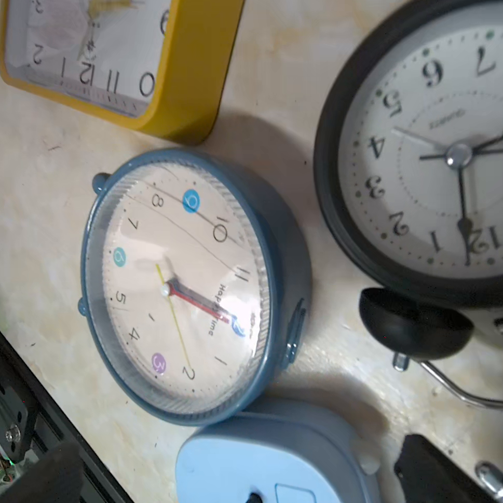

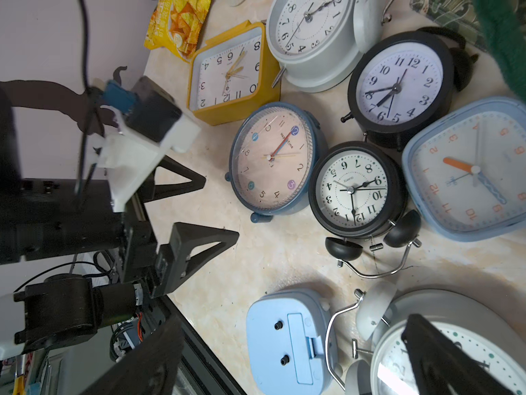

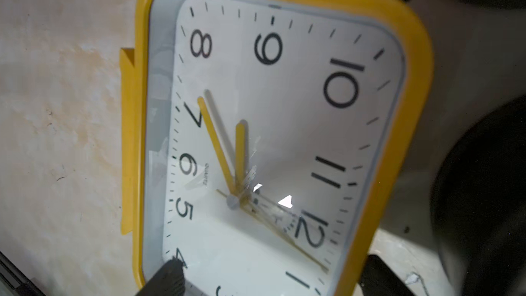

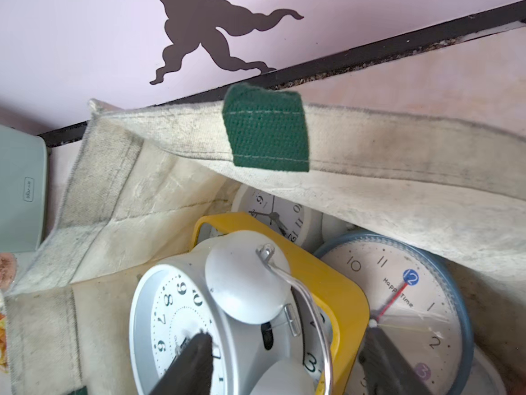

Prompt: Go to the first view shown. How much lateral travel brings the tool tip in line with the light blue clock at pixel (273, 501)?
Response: right 13 millimetres

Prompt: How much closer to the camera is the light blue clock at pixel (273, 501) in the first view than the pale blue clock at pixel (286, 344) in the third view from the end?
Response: 87 millimetres

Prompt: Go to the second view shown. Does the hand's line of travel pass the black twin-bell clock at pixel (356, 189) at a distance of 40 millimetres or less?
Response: no

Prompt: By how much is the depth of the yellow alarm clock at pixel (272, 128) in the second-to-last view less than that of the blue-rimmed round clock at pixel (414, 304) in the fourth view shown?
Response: 122 millimetres

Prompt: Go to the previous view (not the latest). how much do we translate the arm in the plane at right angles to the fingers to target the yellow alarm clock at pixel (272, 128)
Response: left 1 millimetre, then up 46 millimetres

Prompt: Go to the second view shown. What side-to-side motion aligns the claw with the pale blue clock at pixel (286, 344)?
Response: left 9 millimetres

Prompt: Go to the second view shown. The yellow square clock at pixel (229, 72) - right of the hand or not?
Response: no

